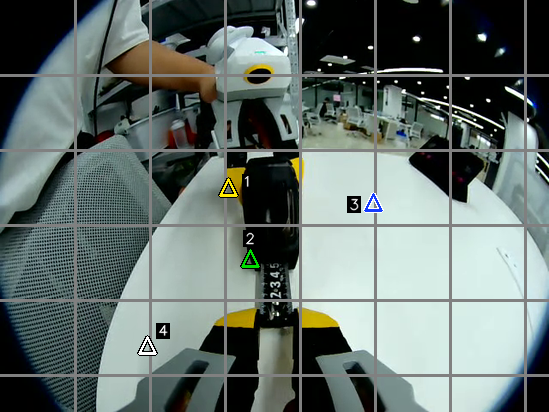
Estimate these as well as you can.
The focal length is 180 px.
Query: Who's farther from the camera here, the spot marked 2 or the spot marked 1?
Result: The spot marked 1
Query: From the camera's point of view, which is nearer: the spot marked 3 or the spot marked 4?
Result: The spot marked 4
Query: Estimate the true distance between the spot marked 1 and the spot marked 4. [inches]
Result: 11.0 inches
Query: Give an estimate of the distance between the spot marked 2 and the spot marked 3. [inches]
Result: 8.3 inches
